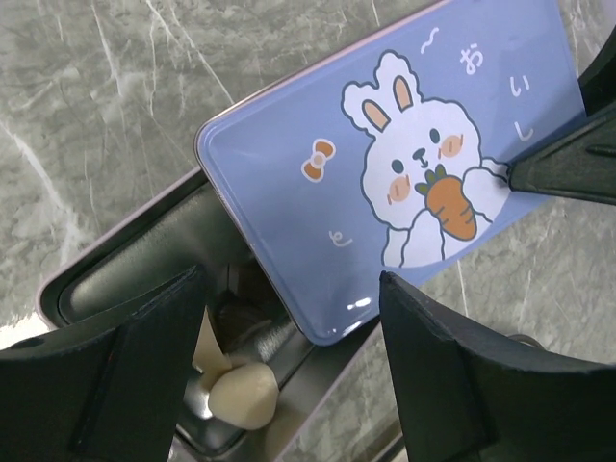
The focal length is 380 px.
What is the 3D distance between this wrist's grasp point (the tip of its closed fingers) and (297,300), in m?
0.02

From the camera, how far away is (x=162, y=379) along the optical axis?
0.349 feet

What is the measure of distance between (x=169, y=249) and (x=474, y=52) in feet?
0.57

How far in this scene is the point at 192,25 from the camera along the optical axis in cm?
22.5

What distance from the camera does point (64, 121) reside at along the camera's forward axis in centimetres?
18.8

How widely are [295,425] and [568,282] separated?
305 mm

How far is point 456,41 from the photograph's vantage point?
167 millimetres

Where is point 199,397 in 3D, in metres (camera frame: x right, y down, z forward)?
(-0.053, 0.081, 0.186)

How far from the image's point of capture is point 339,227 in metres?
0.17

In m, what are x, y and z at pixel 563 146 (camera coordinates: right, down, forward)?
(0.119, -0.040, 0.173)

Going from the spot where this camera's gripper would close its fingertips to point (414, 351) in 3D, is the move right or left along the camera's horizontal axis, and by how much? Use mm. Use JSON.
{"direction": "right", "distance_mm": 35}

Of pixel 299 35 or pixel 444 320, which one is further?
pixel 299 35

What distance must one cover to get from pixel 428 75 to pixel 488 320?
20.6 centimetres

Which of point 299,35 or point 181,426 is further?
point 299,35

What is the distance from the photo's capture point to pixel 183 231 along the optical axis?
0.663 ft

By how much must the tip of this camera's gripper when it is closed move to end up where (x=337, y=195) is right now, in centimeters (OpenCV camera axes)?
(1.9, -3.4, 1.4)

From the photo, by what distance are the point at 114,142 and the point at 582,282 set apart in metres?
0.41

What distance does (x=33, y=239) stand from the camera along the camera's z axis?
17.4cm

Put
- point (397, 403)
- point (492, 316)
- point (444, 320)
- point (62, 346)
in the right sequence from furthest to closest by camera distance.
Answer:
point (492, 316), point (397, 403), point (444, 320), point (62, 346)

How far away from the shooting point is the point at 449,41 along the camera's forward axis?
0.546 ft

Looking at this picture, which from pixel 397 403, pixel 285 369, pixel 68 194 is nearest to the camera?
pixel 397 403

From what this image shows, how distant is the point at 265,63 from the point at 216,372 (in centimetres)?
18.9

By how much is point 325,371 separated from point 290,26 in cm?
22.2

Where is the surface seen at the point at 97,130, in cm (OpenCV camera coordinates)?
(-10.8, -5.3, 19.3)

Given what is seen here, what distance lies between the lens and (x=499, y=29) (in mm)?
172

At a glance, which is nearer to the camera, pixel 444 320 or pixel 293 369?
pixel 444 320

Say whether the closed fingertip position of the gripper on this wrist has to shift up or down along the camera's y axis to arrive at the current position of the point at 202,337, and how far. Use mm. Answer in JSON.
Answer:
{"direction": "down", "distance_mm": 30}
